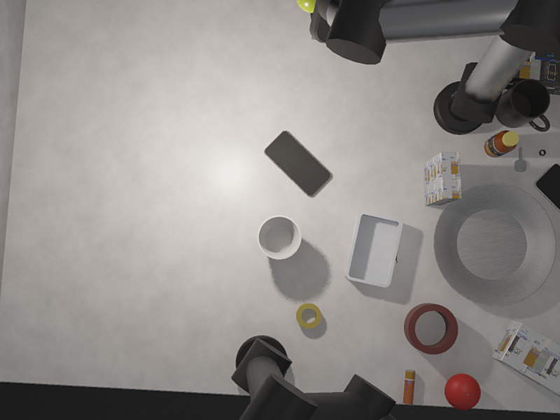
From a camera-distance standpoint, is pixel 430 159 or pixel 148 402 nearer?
pixel 430 159

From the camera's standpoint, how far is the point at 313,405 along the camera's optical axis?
1041mm

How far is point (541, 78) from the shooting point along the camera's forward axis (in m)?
1.542

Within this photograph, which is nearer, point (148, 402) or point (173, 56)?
point (173, 56)

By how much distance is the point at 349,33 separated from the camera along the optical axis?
1.053 m

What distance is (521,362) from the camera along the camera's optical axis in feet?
5.003

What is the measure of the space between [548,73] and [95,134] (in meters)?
0.969

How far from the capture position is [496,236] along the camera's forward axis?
160.6 centimetres

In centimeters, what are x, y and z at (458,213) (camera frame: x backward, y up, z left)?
(-160.1, -0.8, -38.7)

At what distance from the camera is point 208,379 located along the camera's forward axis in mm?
1573

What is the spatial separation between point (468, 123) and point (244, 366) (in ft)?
2.296

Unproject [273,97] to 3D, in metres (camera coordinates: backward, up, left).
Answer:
(-1.623, 0.246, 0.015)

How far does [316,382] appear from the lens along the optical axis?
62.10 inches

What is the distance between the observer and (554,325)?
159.8 centimetres

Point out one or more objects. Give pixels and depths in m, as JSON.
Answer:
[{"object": "phone", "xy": [297, 163], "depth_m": 1.604}]

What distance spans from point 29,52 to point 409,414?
1.568m

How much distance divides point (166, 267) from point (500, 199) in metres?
0.735
